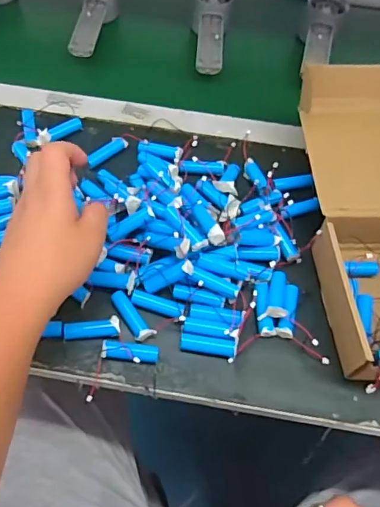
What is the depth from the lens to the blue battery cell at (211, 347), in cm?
43.1
